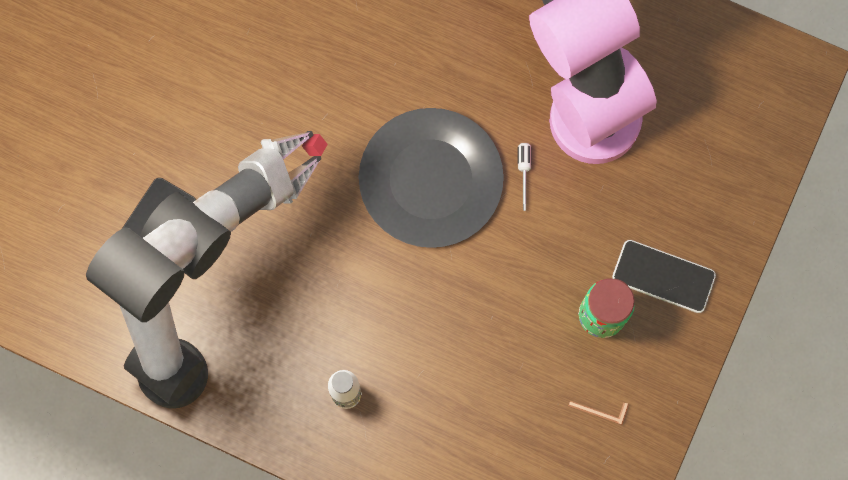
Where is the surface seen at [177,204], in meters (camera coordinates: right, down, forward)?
(-0.311, -0.045, 1.921)

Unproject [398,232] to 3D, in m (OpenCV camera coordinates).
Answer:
(-0.039, -0.011, 2.327)

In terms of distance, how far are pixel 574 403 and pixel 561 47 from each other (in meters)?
0.539

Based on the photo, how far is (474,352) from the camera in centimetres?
230.0

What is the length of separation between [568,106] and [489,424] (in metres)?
0.487

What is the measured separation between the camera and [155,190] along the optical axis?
92.37 inches

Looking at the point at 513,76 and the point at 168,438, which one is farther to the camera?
the point at 168,438

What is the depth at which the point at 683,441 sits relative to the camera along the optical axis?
7.454ft

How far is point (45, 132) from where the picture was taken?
7.791 feet

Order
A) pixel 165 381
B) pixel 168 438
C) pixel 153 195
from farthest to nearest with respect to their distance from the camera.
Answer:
pixel 168 438 > pixel 153 195 > pixel 165 381

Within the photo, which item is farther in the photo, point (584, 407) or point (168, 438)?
point (168, 438)

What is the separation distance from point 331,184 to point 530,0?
1.433 ft

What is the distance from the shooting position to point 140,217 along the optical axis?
2.336 m

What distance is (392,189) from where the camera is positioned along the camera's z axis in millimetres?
2353

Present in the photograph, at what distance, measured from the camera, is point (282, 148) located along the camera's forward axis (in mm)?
2067

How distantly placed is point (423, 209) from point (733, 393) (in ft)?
3.579

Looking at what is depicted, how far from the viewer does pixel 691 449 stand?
3.123m
